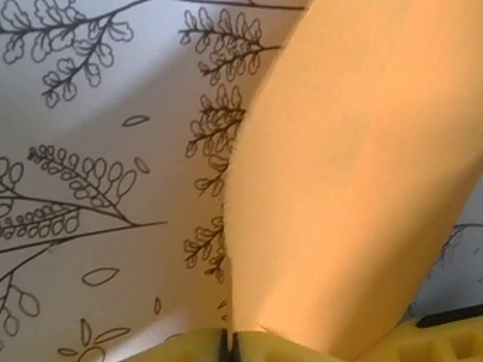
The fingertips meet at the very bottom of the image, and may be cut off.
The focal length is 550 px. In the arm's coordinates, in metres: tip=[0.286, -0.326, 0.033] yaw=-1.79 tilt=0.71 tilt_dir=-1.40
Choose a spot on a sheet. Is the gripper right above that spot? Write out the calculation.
Sheet: pixel (385, 140)
Spot straight below the gripper: (176, 318)
Error right in the picture ≈ 0.056 m
Error up in the picture ≈ 0.029 m
Picture right, in the arm's axes = (cos(yaw), sin(yaw)) = (cos(-1.79), sin(-1.79)) = (-0.217, -0.976)
Picture up, in the arm's axes = (-sin(yaw), cos(yaw)) = (0.976, -0.217)
Move = error right × picture right + error up × picture up = 0.056 × (-0.217, -0.976) + 0.029 × (0.976, -0.217) = (0.016, -0.061) m
Target = tip + move = (0.286, -0.326) + (0.016, -0.061) = (0.302, -0.387) m
Length of the move = √(0.016² + (-0.061)²) = 0.063 m
Lined up (within 0.02 m)? 0.063 ≥ 0.02, so no
